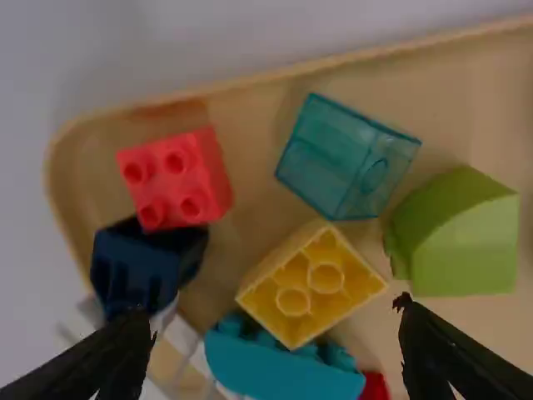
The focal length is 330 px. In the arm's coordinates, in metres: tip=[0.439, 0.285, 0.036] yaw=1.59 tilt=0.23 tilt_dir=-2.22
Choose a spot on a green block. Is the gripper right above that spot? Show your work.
Green block: at (458, 234)
Going straight down, the gripper lands at: (288, 273)
Error right in the picture ~ 0.053 m
Error up in the picture ~ 0.022 m
Picture right, in the arm's axes = (cos(yaw), sin(yaw)) = (cos(1.59), sin(1.59)) = (-0.019, 1.000)
Picture up, in the arm's axes = (-sin(yaw), cos(yaw)) = (-1.000, -0.019)
Move = error right * picture right + error up * picture up = 0.053 * (-0.019, 1.000) + 0.022 * (-1.000, -0.019) = (-0.023, 0.053) m
New position = tip + move = (0.439, 0.285) + (-0.023, 0.053) = (0.416, 0.338) m
Distance to move = sqrt((-0.023)**2 + 0.053**2) = 0.058 m
Lined up (within 0.02 m)? 0.058 >= 0.02, so no
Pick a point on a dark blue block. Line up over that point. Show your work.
Dark blue block: at (137, 267)
Going straight down, the gripper lands at: (288, 273)
Error right in the picture ~ -0.055 m
Error up in the picture ~ 0.003 m
Picture right, in the arm's axes = (cos(yaw), sin(yaw)) = (cos(1.59), sin(1.59)) = (-0.019, 1.000)
Picture up, in the arm's axes = (-sin(yaw), cos(yaw)) = (-1.000, -0.019)
Move = error right * picture right + error up * picture up = -0.055 * (-0.019, 1.000) + 0.003 * (-1.000, -0.019) = (-0.002, -0.055) m
New position = tip + move = (0.439, 0.285) + (-0.002, -0.055) = (0.437, 0.230) m
Distance to move = sqrt((-0.002)**2 + (-0.055)**2) = 0.055 m
Lined up before moving (within 0.02 m)? 0.055 >= 0.02, so no
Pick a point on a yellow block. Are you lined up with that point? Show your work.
Yellow block: at (312, 283)
Going straight down, the gripper lands at: (288, 273)
Error right in the picture ~ 0.009 m
Error up in the picture ~ -0.002 m
Picture right, in the arm's axes = (cos(yaw), sin(yaw)) = (cos(1.59), sin(1.59)) = (-0.019, 1.000)
Picture up, in the arm's axes = (-sin(yaw), cos(yaw)) = (-1.000, -0.019)
Move = error right * picture right + error up * picture up = 0.009 * (-0.019, 1.000) + (-0.002) * (-1.000, -0.019) = (0.002, 0.009) m
New position = tip + move = (0.439, 0.285) + (0.002, 0.009) = (0.441, 0.294) m
Distance to move = sqrt(0.002**2 + 0.009**2) = 0.009 m
Lined up (within 0.02 m)? 0.009 < 0.02, so yes
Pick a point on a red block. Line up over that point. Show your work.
Red block: at (176, 177)
Going straight down, the gripper lands at: (288, 273)
Error right in the picture ~ -0.041 m
Error up in the picture ~ 0.035 m
Picture right, in the arm's axes = (cos(yaw), sin(yaw)) = (cos(1.59), sin(1.59)) = (-0.019, 1.000)
Picture up, in the arm's axes = (-sin(yaw), cos(yaw)) = (-1.000, -0.019)
Move = error right * picture right + error up * picture up = -0.041 * (-0.019, 1.000) + 0.035 * (-1.000, -0.019) = (-0.034, -0.042) m
New position = tip + move = (0.439, 0.285) + (-0.034, -0.042) = (0.405, 0.243) m
Distance to move = sqrt((-0.034)**2 + (-0.042)**2) = 0.054 m
Lined up before moving (within 0.02 m)? 0.054 >= 0.02, so no
